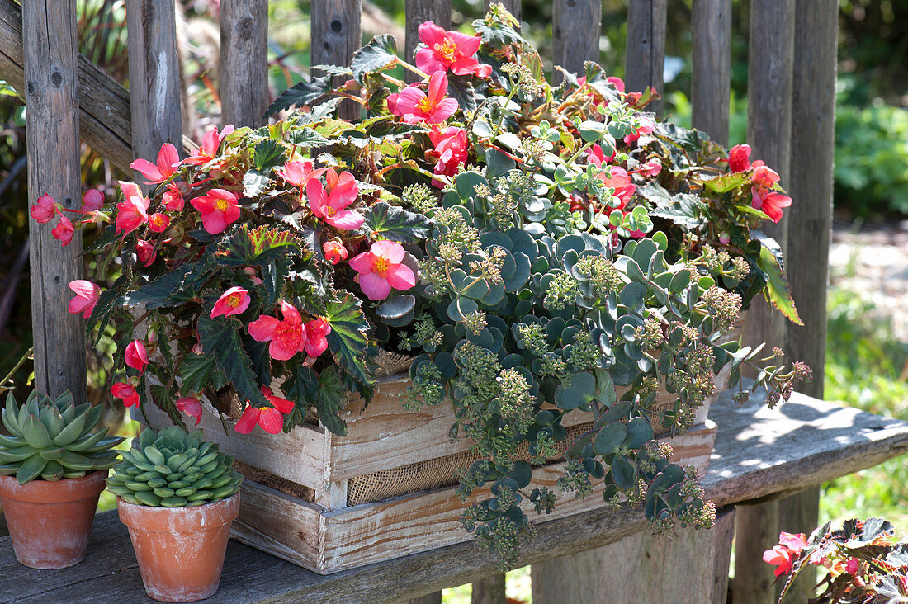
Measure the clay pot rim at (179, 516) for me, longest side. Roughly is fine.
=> 90 mm.
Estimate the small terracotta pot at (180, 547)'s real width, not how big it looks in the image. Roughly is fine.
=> 73 mm.
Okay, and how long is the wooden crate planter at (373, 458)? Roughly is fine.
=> 441 mm.
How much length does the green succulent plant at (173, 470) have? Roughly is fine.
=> 97 mm.
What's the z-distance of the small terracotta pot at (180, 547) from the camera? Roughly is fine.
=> 1016 mm.
